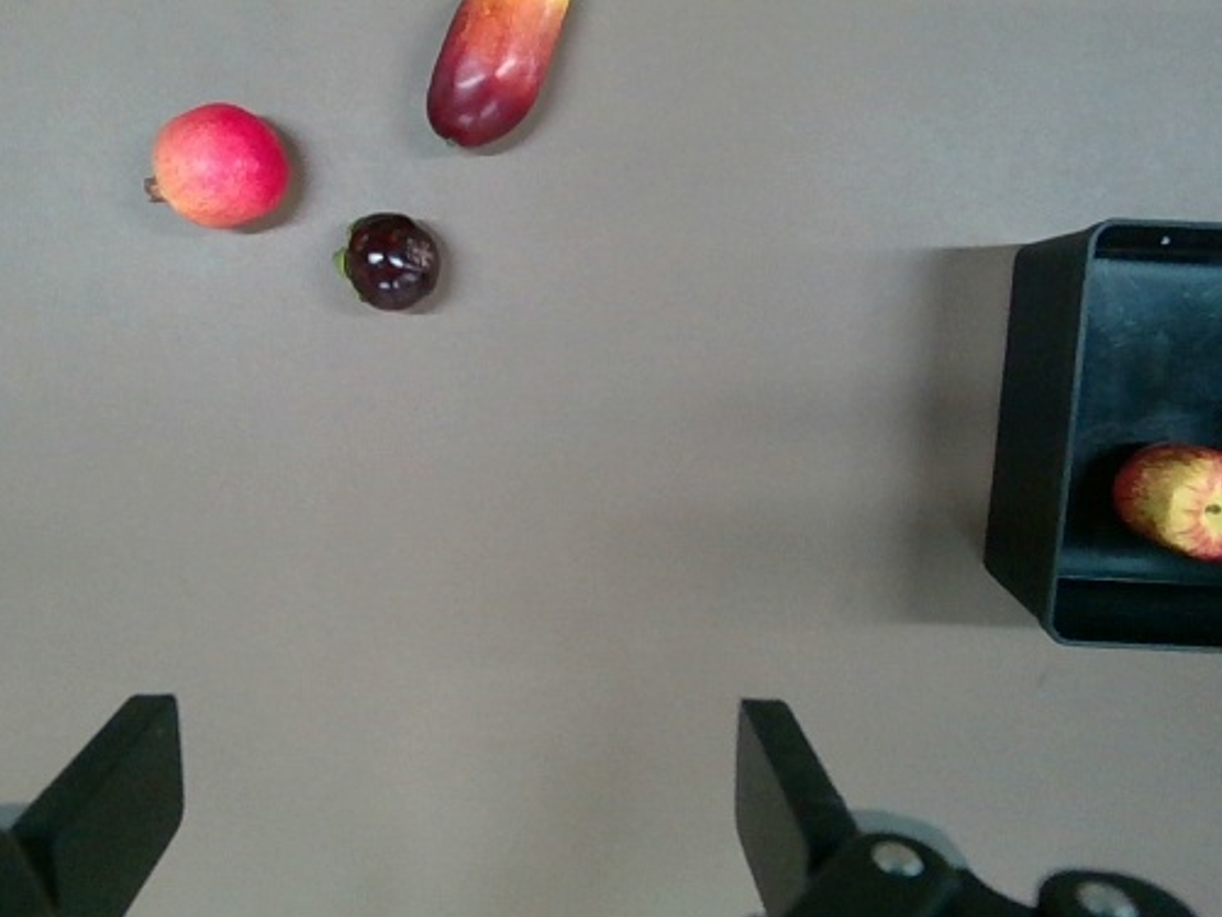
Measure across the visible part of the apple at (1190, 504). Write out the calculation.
Actual span ~ 6.5 cm
Edges: (1175, 551), (1209, 449)
Span in pixels = sqrt((1209 - 1175)**2 + (551 - 449)**2) = 108 px
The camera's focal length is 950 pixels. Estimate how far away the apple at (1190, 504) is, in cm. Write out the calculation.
Depth = focal length * actual span / span in pixels = 950 * 6.5 / 108 = 57.2 cm
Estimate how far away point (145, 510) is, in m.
0.656
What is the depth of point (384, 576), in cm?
65.4
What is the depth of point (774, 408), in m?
0.629
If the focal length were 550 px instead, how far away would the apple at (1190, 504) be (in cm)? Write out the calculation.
Depth = focal length * actual span / span in pixels = 550 * 6.5 / 108 = 33.1 cm
